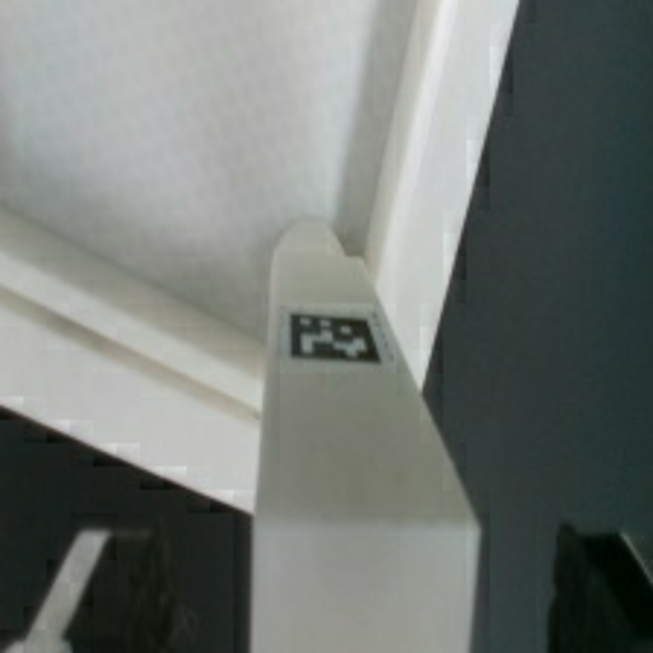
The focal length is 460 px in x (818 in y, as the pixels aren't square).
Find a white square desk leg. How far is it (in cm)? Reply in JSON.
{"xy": [365, 529], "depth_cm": 6.5}
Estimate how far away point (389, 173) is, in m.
0.176
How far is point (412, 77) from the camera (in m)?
0.167
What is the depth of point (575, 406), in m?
0.222
